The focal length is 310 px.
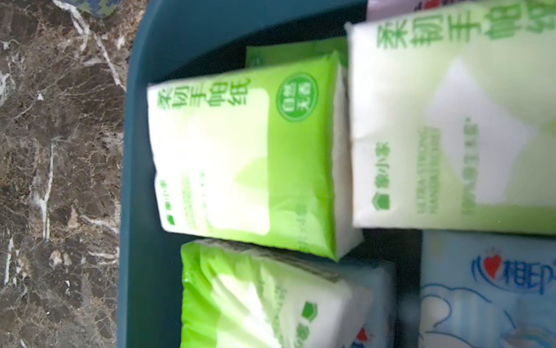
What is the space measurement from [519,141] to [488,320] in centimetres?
5.3

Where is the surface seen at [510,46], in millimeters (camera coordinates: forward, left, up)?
(64, -50, 26)

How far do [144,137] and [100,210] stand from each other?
144 mm

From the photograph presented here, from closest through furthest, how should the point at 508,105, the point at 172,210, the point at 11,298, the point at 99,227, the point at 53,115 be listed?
the point at 508,105, the point at 172,210, the point at 99,227, the point at 53,115, the point at 11,298

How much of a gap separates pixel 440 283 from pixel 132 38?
228mm

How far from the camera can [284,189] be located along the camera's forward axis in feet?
0.287

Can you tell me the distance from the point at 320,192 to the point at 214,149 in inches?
1.47

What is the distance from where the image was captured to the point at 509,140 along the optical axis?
0.063 metres

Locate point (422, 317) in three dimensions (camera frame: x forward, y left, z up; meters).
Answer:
(0.097, -0.047, -0.044)

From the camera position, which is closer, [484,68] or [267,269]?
[484,68]

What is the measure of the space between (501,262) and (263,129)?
0.078 meters

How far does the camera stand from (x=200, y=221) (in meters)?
0.107

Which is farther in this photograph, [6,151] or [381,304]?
[6,151]

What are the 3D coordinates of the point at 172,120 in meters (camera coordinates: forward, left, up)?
(0.110, 0.035, 0.016)

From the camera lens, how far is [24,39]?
11.53 inches

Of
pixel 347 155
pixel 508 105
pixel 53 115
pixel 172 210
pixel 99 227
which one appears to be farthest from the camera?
pixel 53 115

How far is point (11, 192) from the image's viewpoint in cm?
29.5

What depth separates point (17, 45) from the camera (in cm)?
29.9

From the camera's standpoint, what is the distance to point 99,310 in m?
0.231

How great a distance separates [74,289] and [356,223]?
0.246 metres

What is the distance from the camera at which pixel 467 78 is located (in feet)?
0.222

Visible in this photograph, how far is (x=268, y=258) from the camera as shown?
95mm

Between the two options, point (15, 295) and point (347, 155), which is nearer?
point (347, 155)
